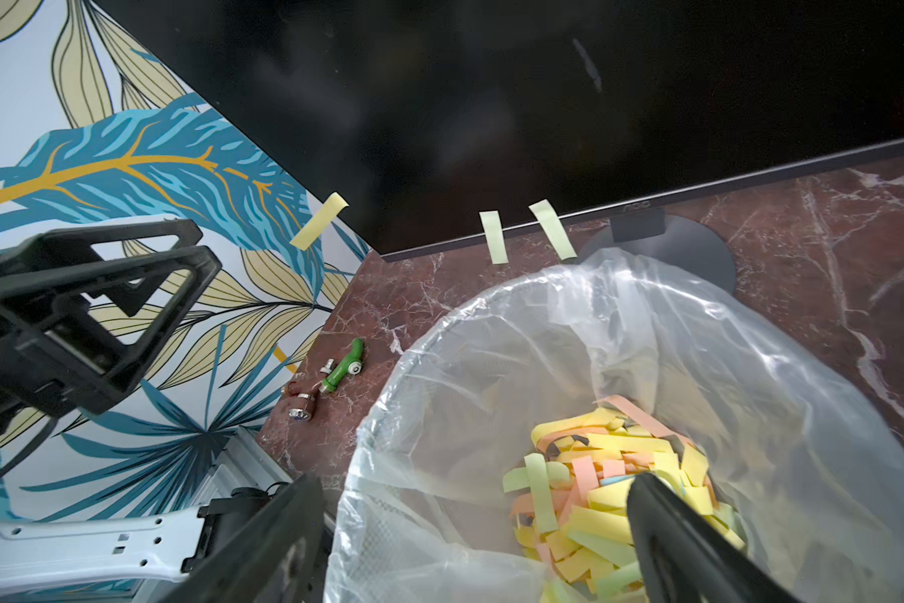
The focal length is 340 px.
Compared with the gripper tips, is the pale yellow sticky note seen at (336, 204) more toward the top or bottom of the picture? top
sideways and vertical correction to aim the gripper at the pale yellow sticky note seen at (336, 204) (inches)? left 6.0 and up 0.3
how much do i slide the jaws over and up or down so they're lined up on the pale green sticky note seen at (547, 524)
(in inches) right 2.7 and down 9.5
